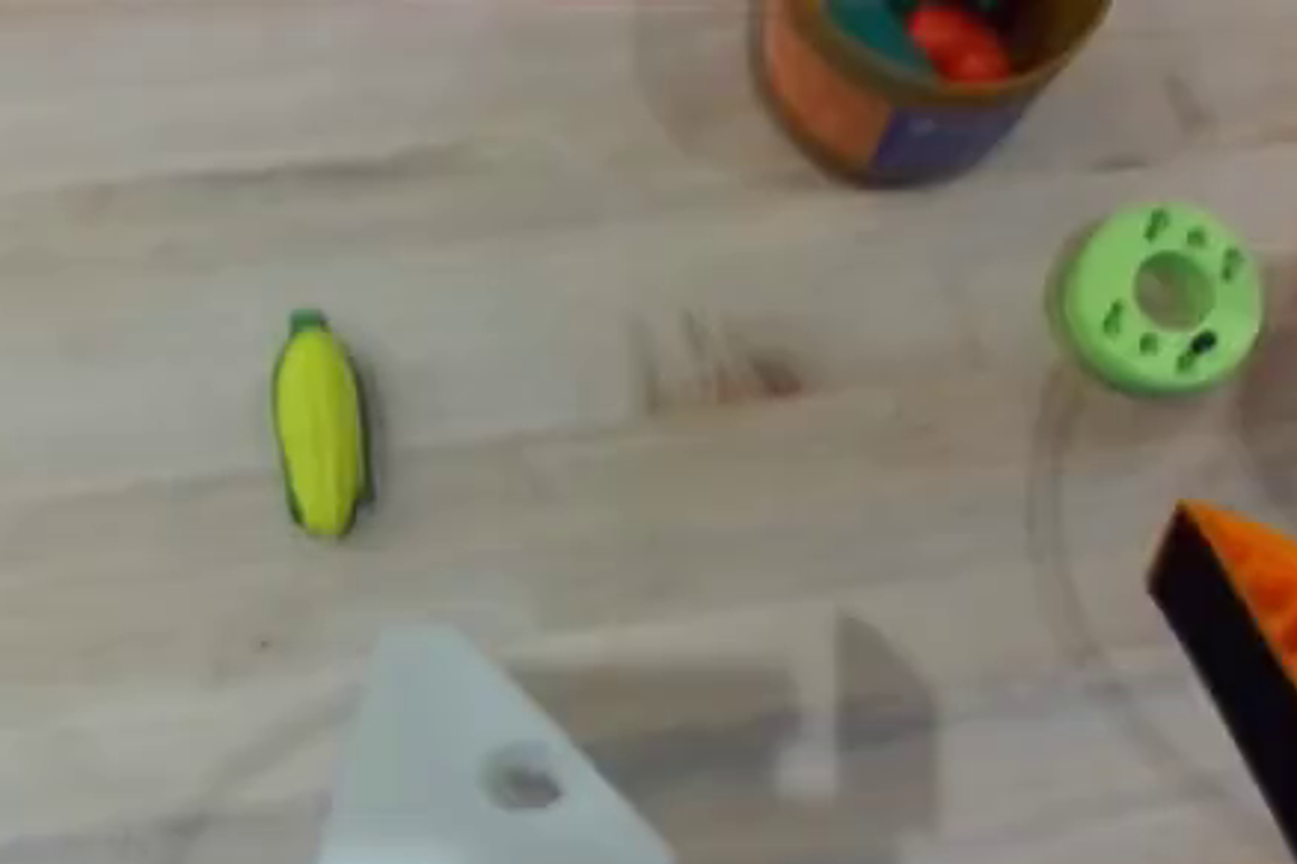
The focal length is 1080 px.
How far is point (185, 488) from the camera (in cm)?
48.5
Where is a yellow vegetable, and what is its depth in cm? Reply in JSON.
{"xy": [319, 384], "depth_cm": 45.5}
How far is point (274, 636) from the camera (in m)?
0.468
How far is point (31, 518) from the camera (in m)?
0.477
